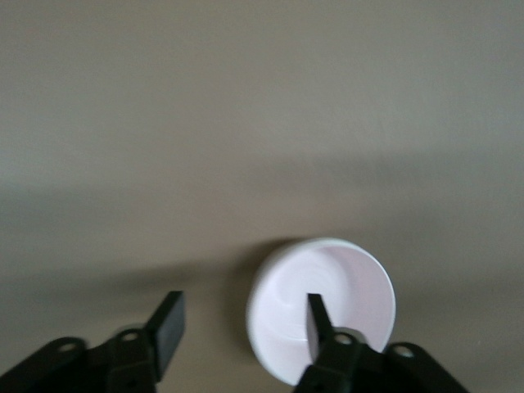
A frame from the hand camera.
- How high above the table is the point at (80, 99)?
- 0.0 cm
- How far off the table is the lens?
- 26.3 cm
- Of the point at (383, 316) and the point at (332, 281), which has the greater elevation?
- the point at (383, 316)
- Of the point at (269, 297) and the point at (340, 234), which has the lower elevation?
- the point at (340, 234)
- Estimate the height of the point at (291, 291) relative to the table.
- 2.2 cm
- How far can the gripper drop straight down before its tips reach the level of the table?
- 10.8 cm
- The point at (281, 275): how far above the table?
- 2.2 cm
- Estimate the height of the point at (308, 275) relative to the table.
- 2.1 cm
